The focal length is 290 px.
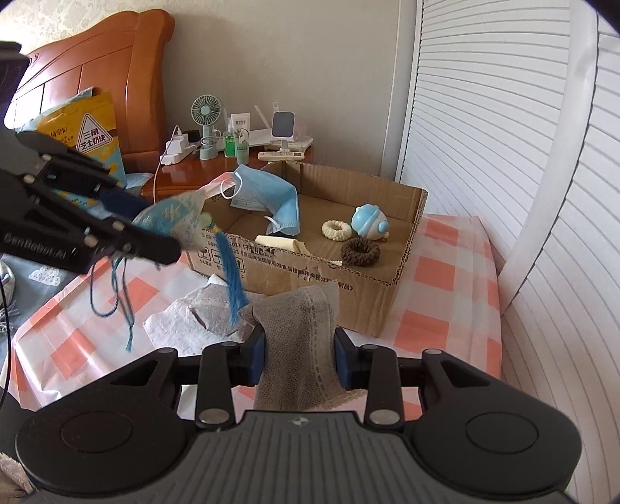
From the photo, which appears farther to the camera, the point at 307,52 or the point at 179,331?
the point at 307,52

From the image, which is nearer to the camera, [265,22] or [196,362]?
[196,362]

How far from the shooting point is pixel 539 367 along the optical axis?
26.0 centimetres

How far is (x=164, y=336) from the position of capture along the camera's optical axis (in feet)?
0.919

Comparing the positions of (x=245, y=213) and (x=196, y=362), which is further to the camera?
(x=245, y=213)

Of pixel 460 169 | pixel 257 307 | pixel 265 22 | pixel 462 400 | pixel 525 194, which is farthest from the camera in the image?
pixel 265 22

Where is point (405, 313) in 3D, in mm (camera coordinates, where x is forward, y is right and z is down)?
(314, 121, 55)

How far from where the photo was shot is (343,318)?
0.285 m

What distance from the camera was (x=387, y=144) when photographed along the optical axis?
99.9 centimetres

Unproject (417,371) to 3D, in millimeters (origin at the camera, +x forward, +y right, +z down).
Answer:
(83, 37, 34)

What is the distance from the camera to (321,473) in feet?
0.135

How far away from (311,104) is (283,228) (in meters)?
0.784

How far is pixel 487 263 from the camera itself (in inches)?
15.29

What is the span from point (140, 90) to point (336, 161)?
0.779m

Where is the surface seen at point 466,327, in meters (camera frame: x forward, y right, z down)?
(0.293, 0.194, 0.071)

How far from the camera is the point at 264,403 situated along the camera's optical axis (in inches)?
4.79

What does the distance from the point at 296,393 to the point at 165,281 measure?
11.56 inches

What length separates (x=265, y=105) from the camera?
94.3cm

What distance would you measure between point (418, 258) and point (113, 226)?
374 mm

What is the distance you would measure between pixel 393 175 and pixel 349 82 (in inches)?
15.84

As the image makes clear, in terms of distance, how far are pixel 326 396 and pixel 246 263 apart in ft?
0.662

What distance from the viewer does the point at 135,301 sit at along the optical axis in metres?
0.325

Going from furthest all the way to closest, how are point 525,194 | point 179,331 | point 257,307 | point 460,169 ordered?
point 460,169 > point 525,194 > point 179,331 > point 257,307
